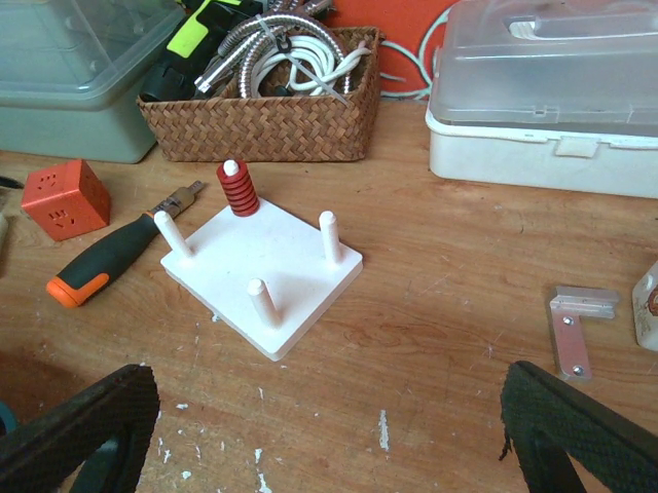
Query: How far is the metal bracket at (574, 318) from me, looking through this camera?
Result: about 0.308 m
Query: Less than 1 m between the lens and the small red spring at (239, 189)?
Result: yes
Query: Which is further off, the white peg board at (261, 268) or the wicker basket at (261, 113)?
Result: the wicker basket
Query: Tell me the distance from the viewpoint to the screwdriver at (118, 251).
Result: about 0.385 m
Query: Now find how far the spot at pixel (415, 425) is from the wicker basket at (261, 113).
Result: about 0.331 m
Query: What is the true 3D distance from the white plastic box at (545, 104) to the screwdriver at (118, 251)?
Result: about 0.413 m
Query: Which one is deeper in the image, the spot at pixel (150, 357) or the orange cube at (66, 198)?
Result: the orange cube at (66, 198)
